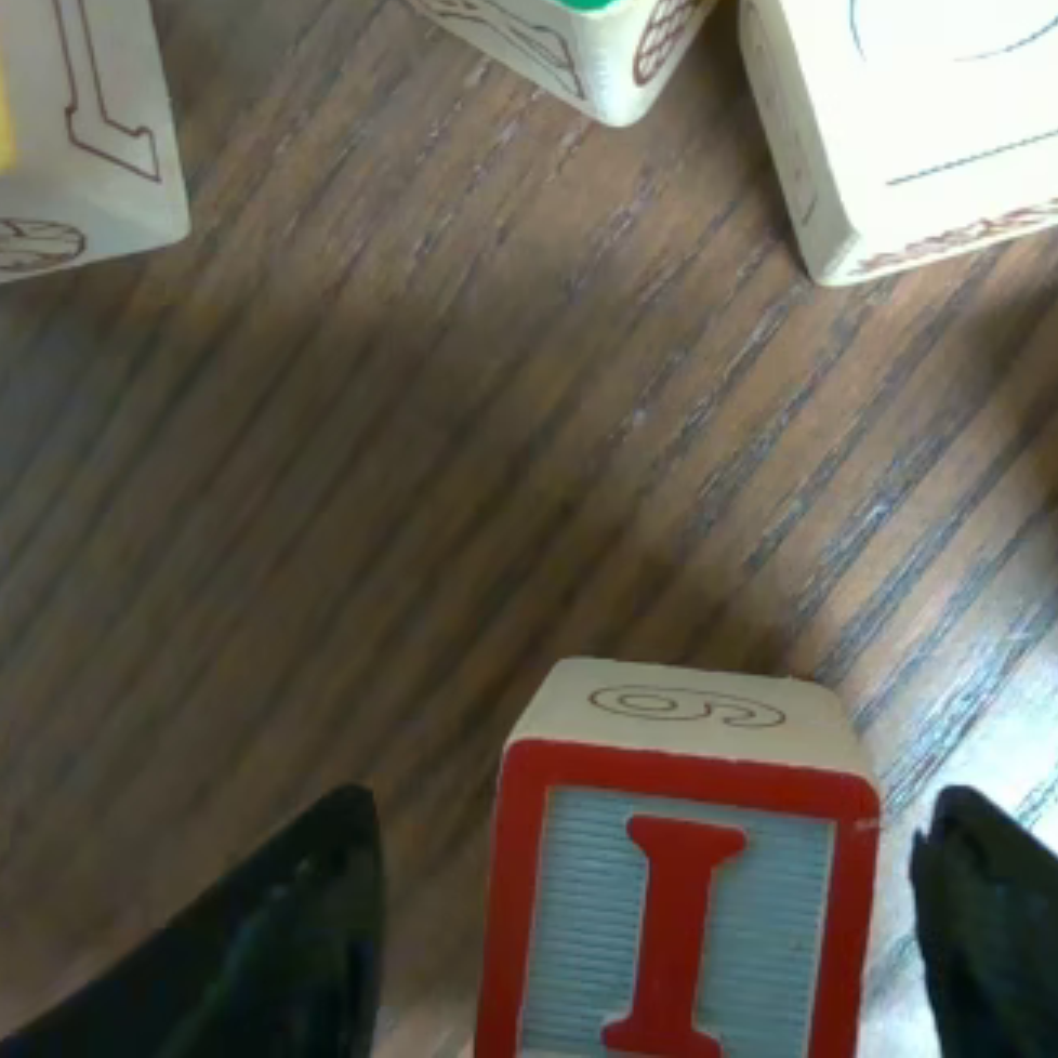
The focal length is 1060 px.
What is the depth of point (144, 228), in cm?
10.8
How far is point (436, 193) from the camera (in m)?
0.112
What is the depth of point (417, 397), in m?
0.113
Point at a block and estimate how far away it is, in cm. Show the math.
Pixel: (686, 796)
Edge pixels: (494, 854), (870, 886)
Size in the image = sqrt((870 - 494)^2 + (886 - 854)^2) = 377 px
Physical size ≈ 2.9 cm
Distance from the camera = focal length * physical size / size in the image = 1060 * 2.9 / 377 = 8.2 cm
